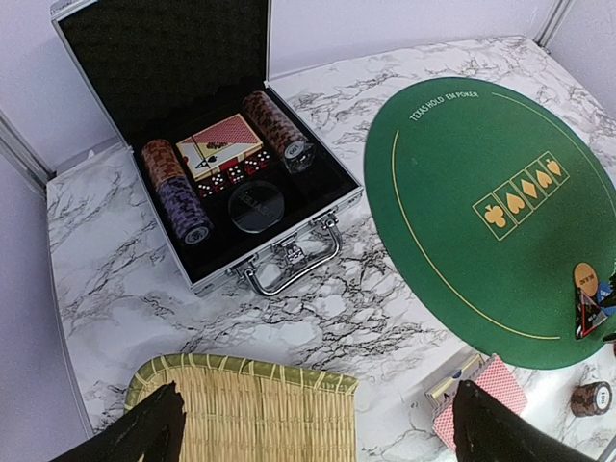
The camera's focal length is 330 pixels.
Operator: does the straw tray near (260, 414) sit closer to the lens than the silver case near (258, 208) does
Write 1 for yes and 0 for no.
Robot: 1
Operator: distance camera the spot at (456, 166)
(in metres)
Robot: Depth: 0.398 m.
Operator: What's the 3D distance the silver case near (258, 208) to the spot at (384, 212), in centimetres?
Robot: Approximately 14.1 cm.
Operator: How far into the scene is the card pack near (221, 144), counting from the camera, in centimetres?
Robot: The card pack near (221, 144) sits about 36.3 cm away.
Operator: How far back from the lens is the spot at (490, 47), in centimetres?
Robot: The spot at (490, 47) sits about 56.2 cm away.
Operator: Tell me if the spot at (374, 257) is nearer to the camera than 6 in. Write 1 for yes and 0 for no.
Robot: 0
